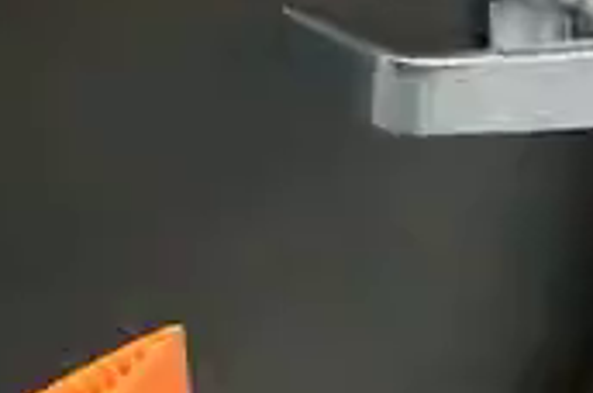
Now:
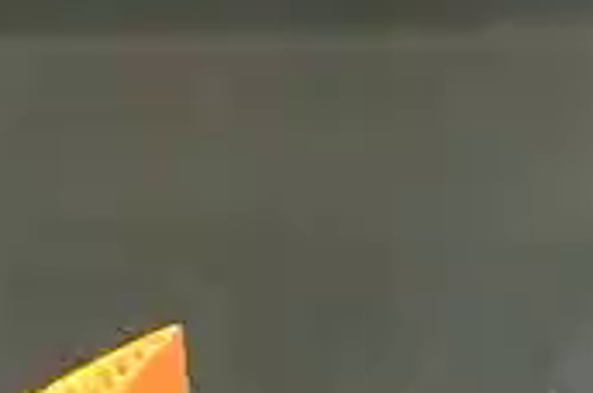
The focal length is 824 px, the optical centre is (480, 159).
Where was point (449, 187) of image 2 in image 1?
out of view
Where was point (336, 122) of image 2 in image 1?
out of view
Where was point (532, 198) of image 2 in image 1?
out of view
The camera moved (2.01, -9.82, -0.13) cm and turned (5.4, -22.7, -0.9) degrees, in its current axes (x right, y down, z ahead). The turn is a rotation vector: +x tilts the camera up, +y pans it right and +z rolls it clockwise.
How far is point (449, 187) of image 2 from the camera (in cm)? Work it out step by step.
Match in image 1: out of view, so can't triangulate
Depth ≈ 24.5 cm
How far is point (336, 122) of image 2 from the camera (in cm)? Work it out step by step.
Match in image 1: out of view, so can't triangulate
Depth ≈ 23.4 cm
